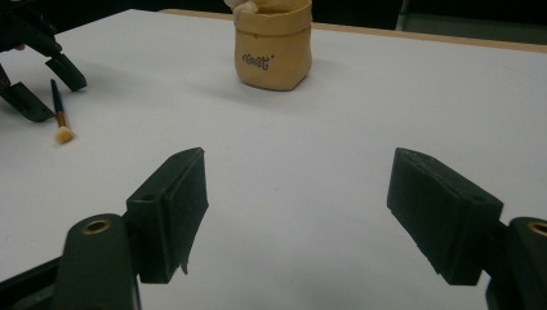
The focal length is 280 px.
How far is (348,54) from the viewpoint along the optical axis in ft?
1.185

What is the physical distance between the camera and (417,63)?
329 mm

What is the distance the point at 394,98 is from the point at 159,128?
0.748 ft

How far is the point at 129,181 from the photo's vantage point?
212mm

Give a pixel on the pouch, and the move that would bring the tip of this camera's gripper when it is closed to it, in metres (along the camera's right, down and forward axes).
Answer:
[275,53], offset (-0.007, -0.103, 0.156)

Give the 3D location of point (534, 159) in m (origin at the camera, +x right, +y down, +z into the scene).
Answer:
(0.187, 0.003, 0.199)

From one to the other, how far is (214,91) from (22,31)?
0.640 ft

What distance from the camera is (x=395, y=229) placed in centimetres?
16.5

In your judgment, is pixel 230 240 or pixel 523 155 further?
pixel 523 155

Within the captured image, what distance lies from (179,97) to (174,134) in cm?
6.9

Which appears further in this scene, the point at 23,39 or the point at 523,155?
the point at 23,39

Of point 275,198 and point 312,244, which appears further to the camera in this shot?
point 275,198

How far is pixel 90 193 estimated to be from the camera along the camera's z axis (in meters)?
0.205

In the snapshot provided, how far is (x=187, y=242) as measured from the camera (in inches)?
3.21

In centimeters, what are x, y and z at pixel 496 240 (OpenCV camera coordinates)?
(5.1, 2.0, 6.4)

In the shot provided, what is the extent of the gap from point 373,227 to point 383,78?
20.0 centimetres

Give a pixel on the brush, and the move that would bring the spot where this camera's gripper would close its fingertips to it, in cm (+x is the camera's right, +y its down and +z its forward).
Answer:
(61,113), offset (-22.6, -4.9, 17.3)

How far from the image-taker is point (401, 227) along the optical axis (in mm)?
165

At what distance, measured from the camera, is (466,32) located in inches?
54.03
